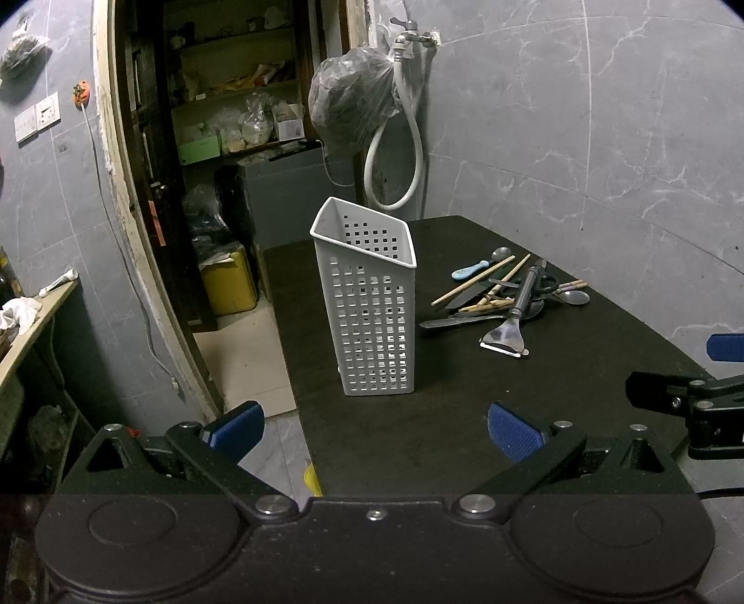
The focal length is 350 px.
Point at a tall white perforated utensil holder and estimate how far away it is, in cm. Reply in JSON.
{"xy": [369, 302], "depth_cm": 29.4}
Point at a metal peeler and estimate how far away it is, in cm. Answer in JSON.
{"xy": [507, 334], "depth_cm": 42.2}
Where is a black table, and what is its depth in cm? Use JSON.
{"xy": [464, 409], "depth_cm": 33.8}
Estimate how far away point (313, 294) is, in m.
0.56
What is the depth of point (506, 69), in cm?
52.1
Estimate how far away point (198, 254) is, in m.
1.68
